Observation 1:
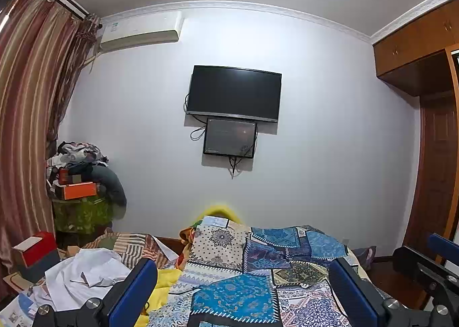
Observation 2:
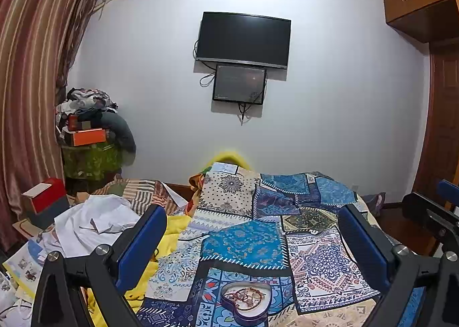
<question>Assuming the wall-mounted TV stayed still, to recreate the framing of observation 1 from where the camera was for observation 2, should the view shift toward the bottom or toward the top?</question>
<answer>toward the top</answer>
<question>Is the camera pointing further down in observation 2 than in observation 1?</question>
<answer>yes</answer>
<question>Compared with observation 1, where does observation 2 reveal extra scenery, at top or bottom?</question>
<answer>bottom</answer>
